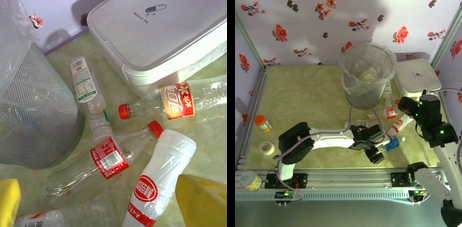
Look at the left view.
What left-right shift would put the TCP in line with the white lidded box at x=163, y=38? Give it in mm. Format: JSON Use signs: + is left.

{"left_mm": -123}

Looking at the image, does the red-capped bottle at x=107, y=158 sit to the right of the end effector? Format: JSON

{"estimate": true}

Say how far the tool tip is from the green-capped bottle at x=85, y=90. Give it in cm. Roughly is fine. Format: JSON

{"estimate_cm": 31}

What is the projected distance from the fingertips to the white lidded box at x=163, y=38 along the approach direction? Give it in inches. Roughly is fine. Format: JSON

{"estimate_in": 11}

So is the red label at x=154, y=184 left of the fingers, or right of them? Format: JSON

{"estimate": "right"}

